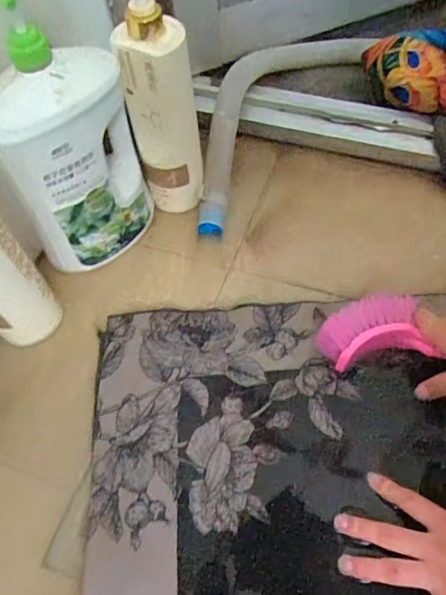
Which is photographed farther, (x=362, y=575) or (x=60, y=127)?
(x=60, y=127)

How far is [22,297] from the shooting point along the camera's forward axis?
0.483 meters

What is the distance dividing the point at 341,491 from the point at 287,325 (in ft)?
0.597

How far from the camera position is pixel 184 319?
1.766 ft

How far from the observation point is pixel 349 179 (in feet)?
2.137

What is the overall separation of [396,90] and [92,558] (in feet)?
2.222

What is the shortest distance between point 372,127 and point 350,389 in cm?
37.4

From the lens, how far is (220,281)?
1.902ft

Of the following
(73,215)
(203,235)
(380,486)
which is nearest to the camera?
(380,486)

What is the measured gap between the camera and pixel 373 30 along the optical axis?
2.591 ft

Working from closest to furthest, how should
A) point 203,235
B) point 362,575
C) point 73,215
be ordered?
point 362,575
point 73,215
point 203,235

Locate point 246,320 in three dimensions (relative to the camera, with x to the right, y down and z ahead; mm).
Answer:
(26, 26, 528)

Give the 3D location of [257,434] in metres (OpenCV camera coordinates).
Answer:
(0.034, 0.137, 0.461)

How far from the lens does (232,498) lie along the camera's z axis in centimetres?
42.9

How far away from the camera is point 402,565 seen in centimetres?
37.5

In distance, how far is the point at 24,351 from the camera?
21.23 inches

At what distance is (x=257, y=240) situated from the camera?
620 millimetres

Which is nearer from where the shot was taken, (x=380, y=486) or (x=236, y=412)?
(x=380, y=486)

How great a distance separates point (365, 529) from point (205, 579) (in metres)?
0.147

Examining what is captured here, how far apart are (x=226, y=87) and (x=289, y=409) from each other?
1.610 feet

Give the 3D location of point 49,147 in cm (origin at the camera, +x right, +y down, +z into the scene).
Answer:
(-16.0, -13.8, 44.6)

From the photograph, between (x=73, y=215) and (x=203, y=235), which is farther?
(x=203, y=235)

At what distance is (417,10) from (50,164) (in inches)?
27.21
